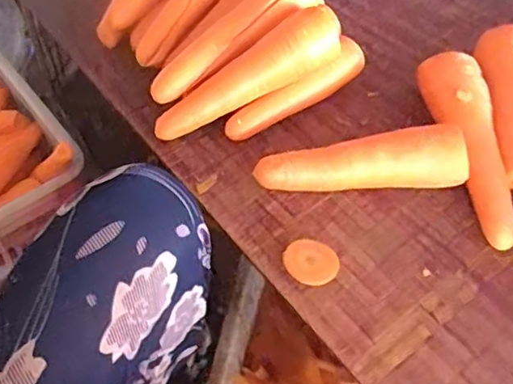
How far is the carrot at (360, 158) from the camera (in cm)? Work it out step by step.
Opposite edges: (253, 175), (467, 154)
Actual size ≈ 19.8 cm
Size in the image = √((467 − 253)² + (175 − 154)²) = 215 px
Focal length ≈ 550 px
Depth = focal length × actual size ÷ size in the image = 550 × 19.8 ÷ 215 = 50.7 cm
